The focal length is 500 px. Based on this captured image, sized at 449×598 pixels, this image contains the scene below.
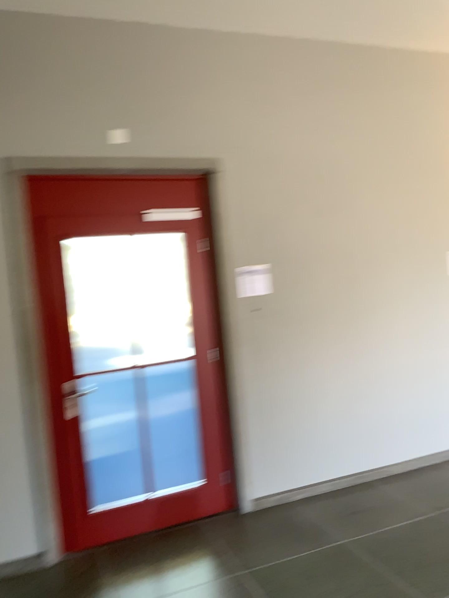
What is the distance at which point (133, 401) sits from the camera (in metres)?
3.30

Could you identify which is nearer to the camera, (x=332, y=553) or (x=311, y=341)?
(x=332, y=553)

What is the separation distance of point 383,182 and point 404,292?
2.90 ft

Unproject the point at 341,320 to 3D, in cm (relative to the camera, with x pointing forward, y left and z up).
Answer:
(379, -90, -21)

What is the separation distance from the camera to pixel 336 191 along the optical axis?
12.4ft

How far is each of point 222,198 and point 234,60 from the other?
3.21 feet

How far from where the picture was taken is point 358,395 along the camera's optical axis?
12.6 ft

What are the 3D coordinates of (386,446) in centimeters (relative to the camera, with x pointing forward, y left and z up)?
(392, -127, -121)

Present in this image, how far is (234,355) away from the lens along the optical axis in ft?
11.4

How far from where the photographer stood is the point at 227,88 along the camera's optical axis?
3.49 metres

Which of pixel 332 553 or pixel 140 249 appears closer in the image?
pixel 332 553

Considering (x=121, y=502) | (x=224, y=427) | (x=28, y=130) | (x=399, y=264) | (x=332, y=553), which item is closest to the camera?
(x=332, y=553)

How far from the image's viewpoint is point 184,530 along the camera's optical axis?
128 inches

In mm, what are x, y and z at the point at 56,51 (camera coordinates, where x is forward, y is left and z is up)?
(3090, 1034, 1492)

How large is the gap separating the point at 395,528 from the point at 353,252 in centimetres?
191

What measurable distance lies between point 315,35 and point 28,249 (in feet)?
8.44

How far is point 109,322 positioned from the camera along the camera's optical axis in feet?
10.7

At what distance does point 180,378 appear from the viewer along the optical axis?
11.2 feet

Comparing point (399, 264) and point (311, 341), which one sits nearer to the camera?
point (311, 341)

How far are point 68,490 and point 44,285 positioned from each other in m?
1.29

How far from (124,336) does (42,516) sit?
1.19 metres

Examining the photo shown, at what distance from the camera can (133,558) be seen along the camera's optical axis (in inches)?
116

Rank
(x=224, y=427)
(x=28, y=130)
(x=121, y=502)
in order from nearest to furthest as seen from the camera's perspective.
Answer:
(x=28, y=130), (x=121, y=502), (x=224, y=427)
